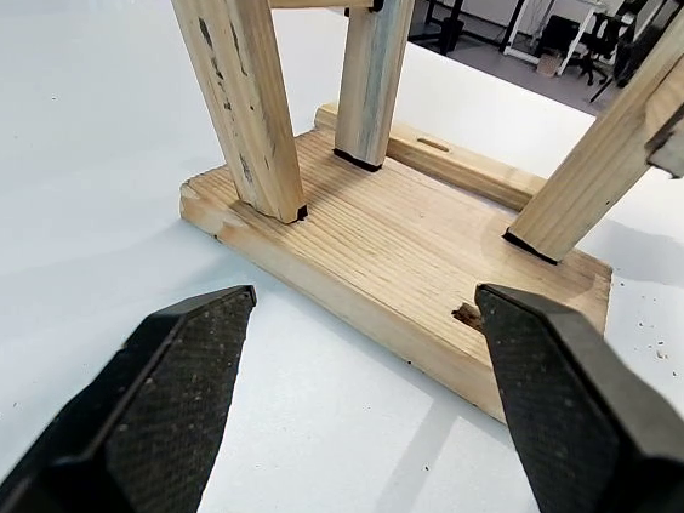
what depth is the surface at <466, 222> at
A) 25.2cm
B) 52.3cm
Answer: A)
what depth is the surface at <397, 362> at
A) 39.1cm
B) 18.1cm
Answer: B)
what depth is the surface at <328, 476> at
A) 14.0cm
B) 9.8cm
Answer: A)
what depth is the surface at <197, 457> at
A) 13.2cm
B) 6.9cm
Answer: B)
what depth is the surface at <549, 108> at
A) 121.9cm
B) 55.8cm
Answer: B)
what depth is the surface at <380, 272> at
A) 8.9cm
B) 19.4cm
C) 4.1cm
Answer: B)
